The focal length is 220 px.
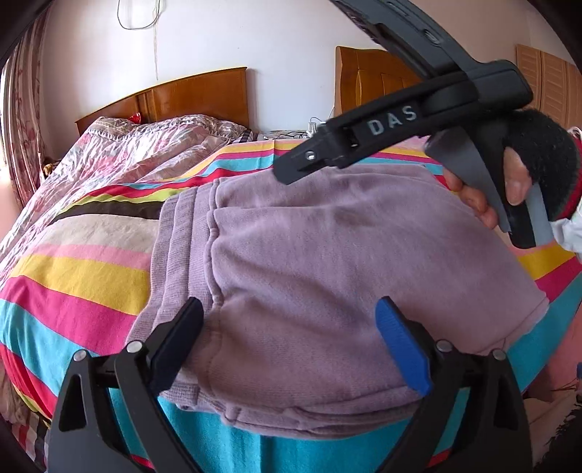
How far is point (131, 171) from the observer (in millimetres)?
689

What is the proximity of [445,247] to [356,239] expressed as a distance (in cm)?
7.7

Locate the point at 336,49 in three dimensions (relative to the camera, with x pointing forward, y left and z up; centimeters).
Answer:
(110.0, -32.2, 130.0)

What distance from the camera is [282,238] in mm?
137

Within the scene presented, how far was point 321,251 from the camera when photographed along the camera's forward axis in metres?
0.133

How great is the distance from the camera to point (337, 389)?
0.237 feet

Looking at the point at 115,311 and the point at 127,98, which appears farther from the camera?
the point at 127,98

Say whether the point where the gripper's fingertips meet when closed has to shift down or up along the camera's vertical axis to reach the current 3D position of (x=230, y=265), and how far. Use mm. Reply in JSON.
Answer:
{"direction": "up", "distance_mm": 20}

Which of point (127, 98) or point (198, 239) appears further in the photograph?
point (127, 98)

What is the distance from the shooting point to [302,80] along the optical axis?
1257mm

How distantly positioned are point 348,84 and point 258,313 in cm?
158.2

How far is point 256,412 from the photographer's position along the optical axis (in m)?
0.073

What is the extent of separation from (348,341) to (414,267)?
69 millimetres

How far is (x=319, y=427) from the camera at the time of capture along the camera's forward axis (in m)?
0.073

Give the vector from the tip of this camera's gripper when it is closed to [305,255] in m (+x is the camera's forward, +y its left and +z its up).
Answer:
(0.001, -0.009, 0.025)

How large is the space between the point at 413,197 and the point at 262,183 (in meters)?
0.143

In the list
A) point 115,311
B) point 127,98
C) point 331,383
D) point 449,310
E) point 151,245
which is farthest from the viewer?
point 127,98

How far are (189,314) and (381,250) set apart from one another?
118 mm

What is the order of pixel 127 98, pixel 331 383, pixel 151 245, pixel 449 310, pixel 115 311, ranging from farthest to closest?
1. pixel 127 98
2. pixel 151 245
3. pixel 115 311
4. pixel 449 310
5. pixel 331 383

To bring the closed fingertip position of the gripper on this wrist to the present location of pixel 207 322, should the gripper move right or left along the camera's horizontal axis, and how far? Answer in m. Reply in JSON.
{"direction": "left", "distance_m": 0.040}

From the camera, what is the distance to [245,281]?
11.9 centimetres

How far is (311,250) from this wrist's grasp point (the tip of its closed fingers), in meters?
0.031

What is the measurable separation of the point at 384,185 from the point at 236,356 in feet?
0.629

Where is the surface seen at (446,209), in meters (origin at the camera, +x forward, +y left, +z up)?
(0.181, -0.154, 0.030)

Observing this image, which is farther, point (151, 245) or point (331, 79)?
point (331, 79)

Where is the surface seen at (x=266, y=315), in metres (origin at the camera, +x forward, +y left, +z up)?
(0.103, 0.011, -0.036)

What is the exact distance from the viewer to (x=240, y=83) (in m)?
1.194
